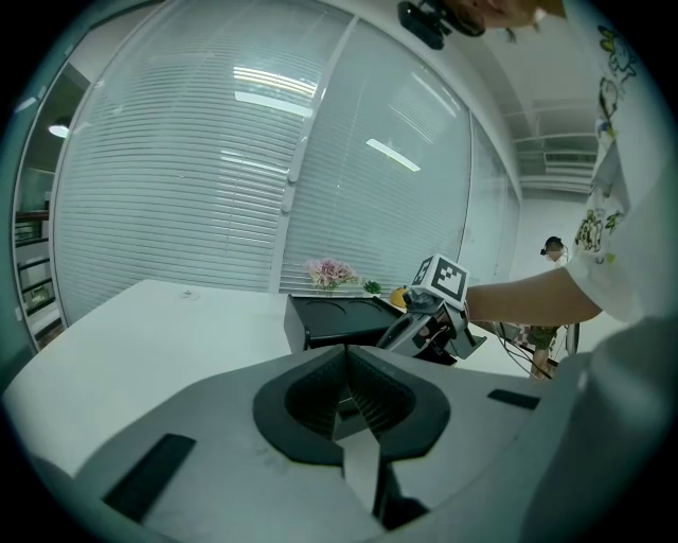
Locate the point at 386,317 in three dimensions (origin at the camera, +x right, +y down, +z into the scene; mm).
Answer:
(101, 108, 342)

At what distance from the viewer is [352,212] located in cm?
57.5

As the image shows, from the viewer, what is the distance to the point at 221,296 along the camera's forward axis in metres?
0.382

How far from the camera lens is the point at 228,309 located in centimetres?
33.7

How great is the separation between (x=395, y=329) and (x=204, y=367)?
1.005ft

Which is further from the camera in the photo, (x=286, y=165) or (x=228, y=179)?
(x=286, y=165)

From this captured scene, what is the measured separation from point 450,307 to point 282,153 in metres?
0.586

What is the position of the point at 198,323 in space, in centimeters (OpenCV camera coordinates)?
(-28.5, 11.0, 24.9)

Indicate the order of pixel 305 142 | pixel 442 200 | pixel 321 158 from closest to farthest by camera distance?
pixel 305 142, pixel 321 158, pixel 442 200

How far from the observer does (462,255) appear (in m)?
0.956

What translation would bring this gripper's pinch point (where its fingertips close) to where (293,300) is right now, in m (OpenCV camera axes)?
(-0.099, 0.008, 0.192)

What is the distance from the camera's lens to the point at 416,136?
610 millimetres

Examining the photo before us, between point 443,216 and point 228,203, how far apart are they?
39.40 inches

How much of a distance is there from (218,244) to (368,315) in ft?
1.535

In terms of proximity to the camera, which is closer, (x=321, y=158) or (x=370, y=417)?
(x=370, y=417)

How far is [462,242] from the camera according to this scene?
0.925m

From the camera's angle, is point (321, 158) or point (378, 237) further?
point (378, 237)

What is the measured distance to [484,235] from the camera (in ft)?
3.516

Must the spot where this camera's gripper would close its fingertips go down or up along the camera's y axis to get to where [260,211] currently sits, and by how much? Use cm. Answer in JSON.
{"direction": "up", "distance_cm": 23.1}

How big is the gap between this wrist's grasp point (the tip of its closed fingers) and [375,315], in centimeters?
24.8

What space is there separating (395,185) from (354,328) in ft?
2.042

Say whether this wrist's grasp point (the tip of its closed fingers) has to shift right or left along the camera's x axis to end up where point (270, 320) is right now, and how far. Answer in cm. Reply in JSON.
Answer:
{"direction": "left", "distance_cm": 17.3}

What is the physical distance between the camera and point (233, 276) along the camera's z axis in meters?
0.450

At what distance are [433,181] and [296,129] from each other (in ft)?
2.292

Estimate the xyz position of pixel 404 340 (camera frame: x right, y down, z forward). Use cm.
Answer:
(8.7, 9.8, 20.0)

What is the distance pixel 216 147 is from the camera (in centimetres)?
33.8

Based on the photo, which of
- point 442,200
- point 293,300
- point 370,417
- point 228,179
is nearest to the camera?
point 370,417
